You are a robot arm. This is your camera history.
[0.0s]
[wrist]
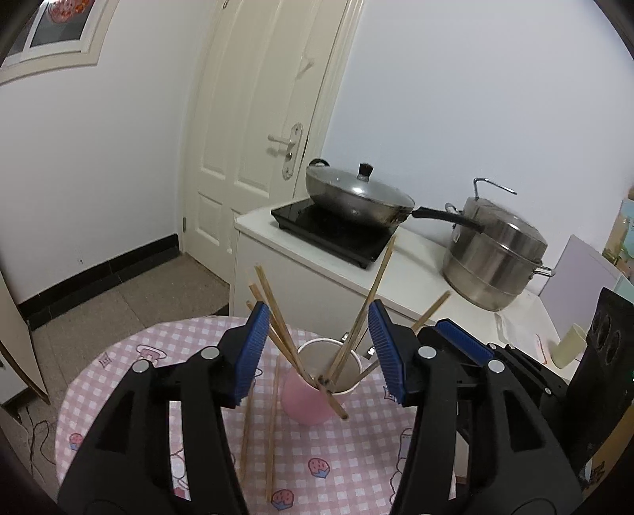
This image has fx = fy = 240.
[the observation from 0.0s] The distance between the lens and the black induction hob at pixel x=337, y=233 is 0.582 m.
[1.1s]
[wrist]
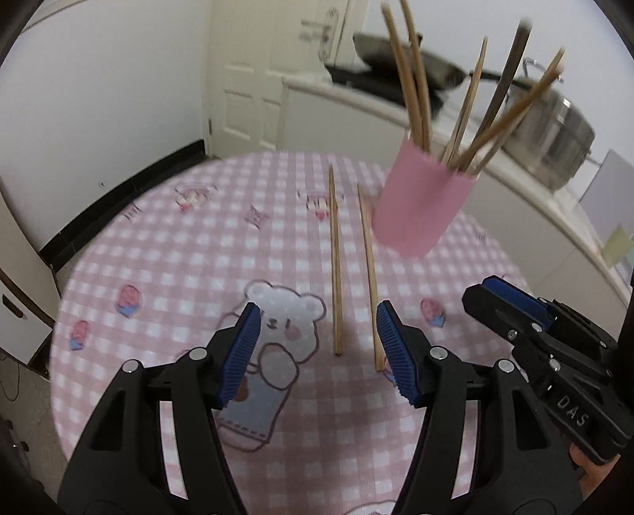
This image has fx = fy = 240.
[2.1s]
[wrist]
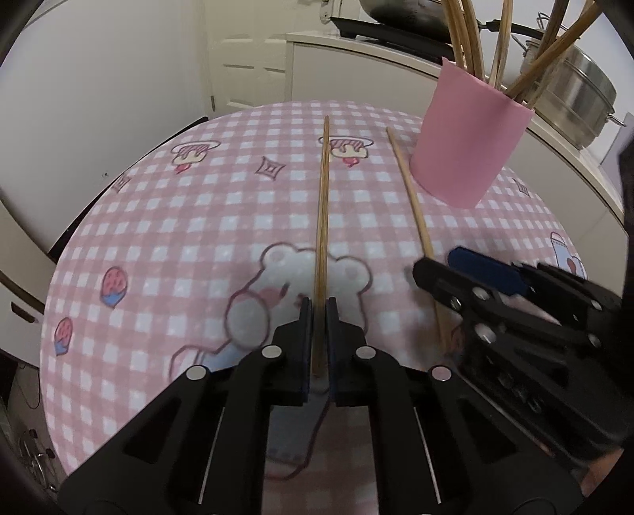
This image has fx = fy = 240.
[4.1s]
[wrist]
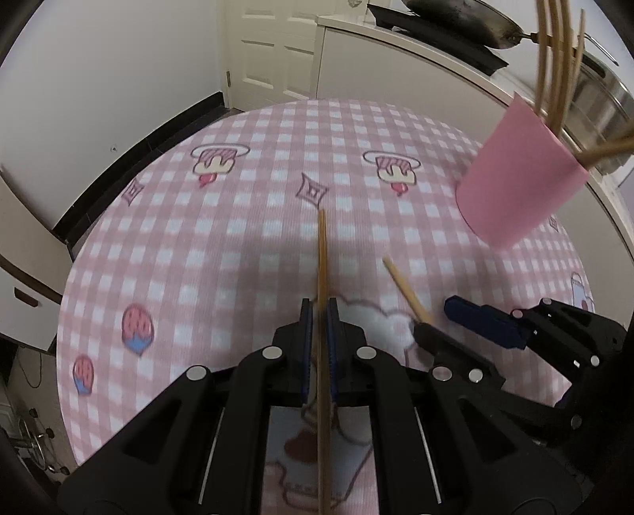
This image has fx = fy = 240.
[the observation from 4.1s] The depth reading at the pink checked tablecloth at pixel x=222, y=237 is 0.150 m.
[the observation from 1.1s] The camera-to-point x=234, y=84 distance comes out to 1.096 m.
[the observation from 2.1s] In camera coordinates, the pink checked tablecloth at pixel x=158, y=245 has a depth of 0.143 m.
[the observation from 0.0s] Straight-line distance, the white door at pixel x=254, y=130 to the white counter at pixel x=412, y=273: 0.946 m.
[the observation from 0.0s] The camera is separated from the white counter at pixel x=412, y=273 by 0.588 m.
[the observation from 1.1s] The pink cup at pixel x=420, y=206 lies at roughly 0.204 m from the camera.
